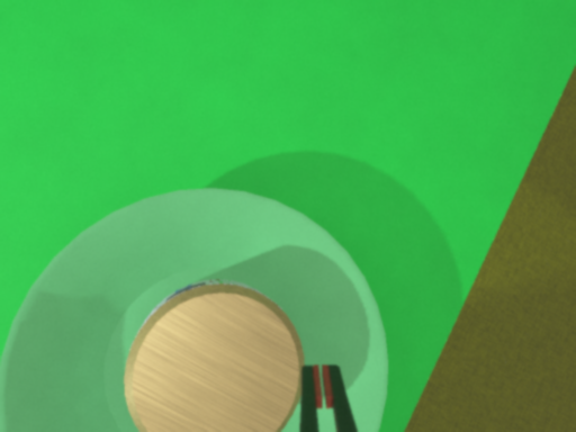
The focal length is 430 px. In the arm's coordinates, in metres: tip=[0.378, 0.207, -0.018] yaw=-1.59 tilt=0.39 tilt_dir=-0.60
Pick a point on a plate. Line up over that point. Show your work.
Plate: pixel (165, 257)
Where the gripper would land: (284, 334)
Error right in the picture ≈ -0.058 m
Error up in the picture ≈ 0.037 m
Picture right, in the arm's axes = (cos(yaw), sin(yaw)) = (cos(-1.59), sin(-1.59)) = (-0.019, -1.000)
Picture up, in the arm's axes = (-sin(yaw), cos(yaw)) = (1.000, -0.019)
Move = error right × picture right + error up × picture up = -0.058 × (-0.019, -1.000) + 0.037 × (1.000, -0.019) = (0.038, 0.057) m
New position = tip + move = (0.378, 0.207) + (0.038, 0.057) = (0.416, 0.264) m
Distance to move = √(0.038² + 0.057²) = 0.069 m
Lined up before moving (within 0.02 m)? 0.069 ≥ 0.02, so no
